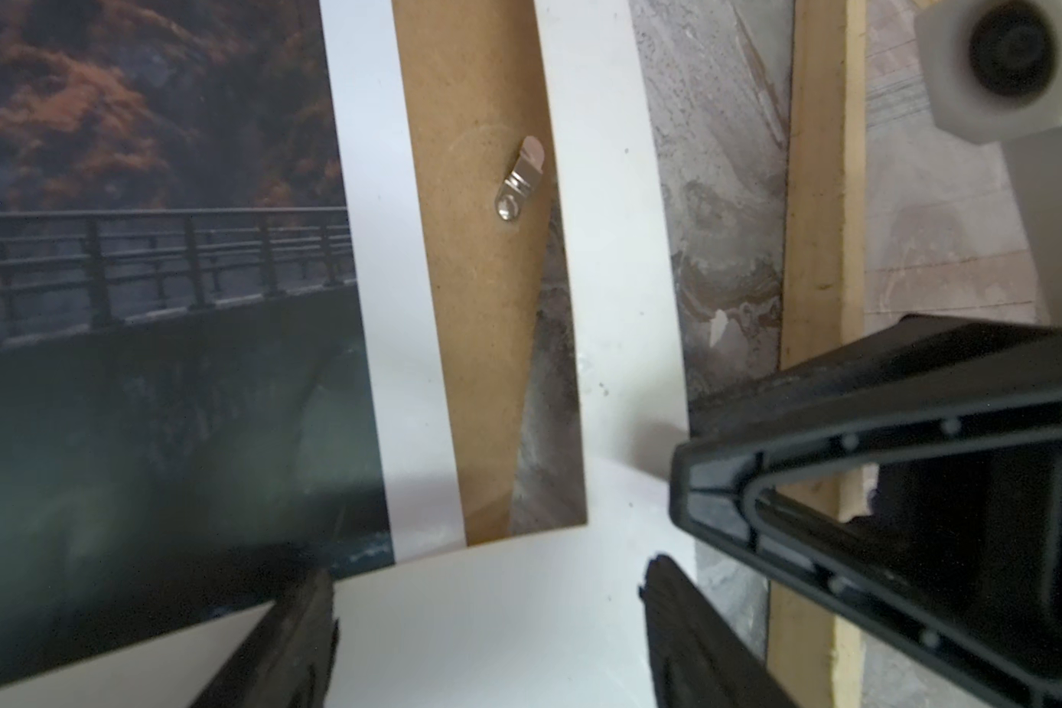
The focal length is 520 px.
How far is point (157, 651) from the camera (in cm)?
8.6
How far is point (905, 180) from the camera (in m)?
0.247
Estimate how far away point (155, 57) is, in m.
0.095
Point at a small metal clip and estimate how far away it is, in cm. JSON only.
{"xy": [519, 182], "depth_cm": 13.4}
